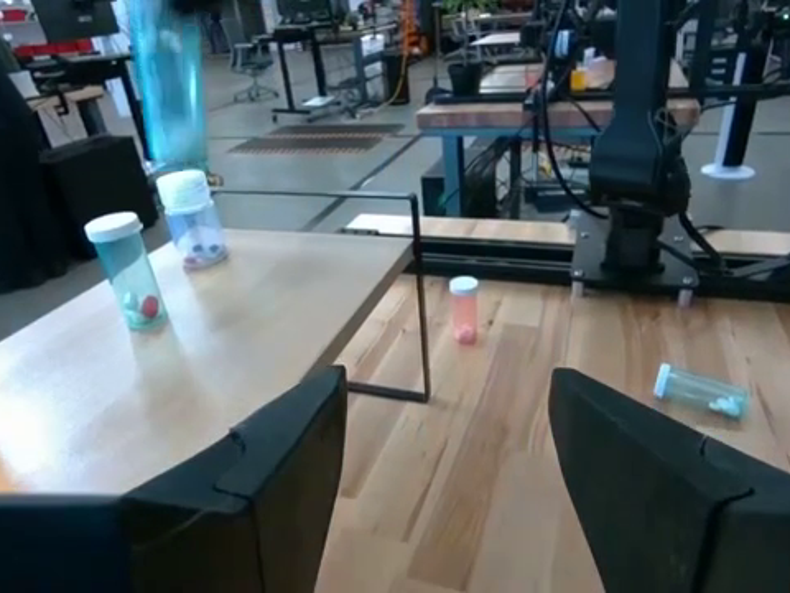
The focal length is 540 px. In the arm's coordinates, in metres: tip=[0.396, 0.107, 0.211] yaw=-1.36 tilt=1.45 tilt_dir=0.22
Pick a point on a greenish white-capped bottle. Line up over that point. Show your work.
Greenish white-capped bottle: pixel (132, 277)
Spot straight below the gripper: below the image
Gap right in the image: about -0.167 m
Gap up in the image: about 0.174 m
Image right, in the arm's axes = (cos(yaw), sin(yaw)) = (cos(-1.36), sin(-1.36)) = (0.209, -0.978)
Image up, in the arm's axes = (-sin(yaw), cos(yaw)) = (0.978, 0.209)
Move = gap right * image right + gap up * image up = -0.167 * (0.209, -0.978) + 0.174 * (0.978, 0.209) = (0.135, 0.200) m
Target = tip + move = (0.396, 0.107) + (0.135, 0.200) = (0.531, 0.307) m
Length of the move = sqrt(0.135^2 + 0.200^2) = 0.241 m
Lined up before moving (within 0.02 m)? 0.241 >= 0.02, so no
